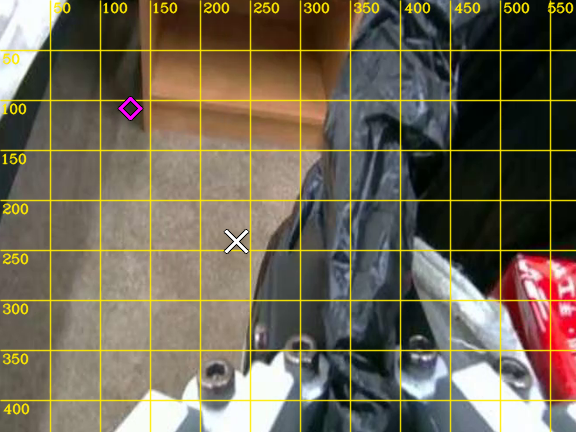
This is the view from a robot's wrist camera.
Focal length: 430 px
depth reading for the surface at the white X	771 millimeters
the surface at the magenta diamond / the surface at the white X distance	328 millimeters
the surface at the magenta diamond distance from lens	890 millimeters
